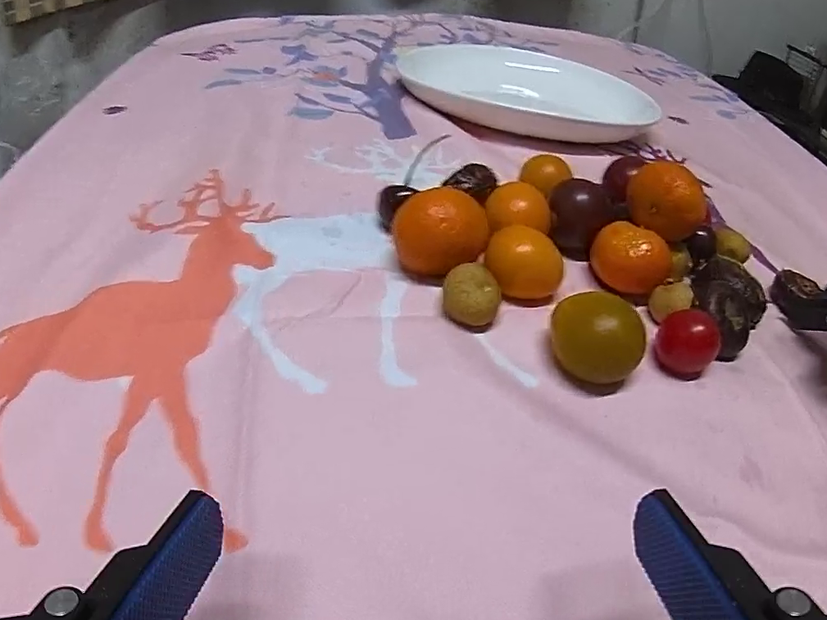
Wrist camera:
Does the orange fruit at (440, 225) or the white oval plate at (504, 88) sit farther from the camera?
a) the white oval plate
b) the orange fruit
a

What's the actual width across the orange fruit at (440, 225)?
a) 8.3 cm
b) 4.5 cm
b

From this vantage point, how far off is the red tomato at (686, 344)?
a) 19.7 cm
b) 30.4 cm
a

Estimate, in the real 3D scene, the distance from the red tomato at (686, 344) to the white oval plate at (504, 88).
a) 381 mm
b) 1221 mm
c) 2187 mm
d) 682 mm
a

